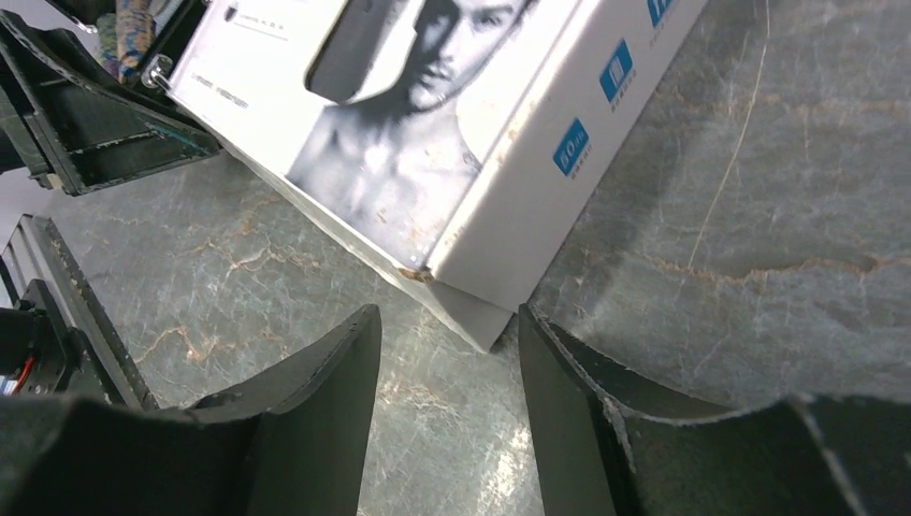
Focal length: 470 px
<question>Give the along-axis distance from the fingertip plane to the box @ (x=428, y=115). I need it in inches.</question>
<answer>2.1in</answer>
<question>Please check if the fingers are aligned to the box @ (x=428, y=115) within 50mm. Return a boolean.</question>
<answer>true</answer>
